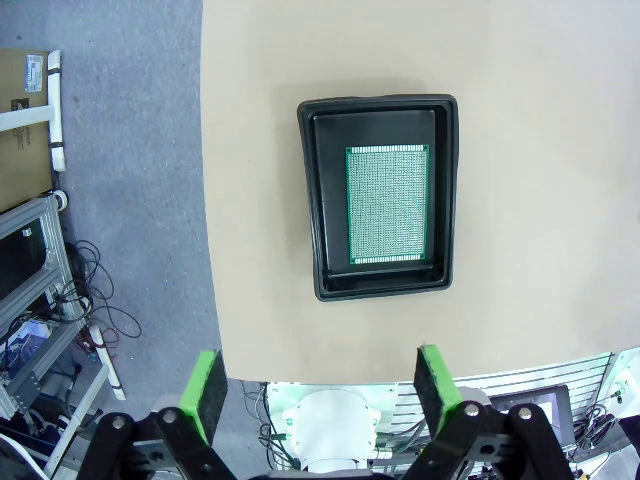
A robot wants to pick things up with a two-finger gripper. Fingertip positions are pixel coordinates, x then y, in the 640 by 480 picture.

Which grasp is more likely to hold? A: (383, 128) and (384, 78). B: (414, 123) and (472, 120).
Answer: A

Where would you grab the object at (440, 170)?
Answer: [[412, 193], [467, 193]]

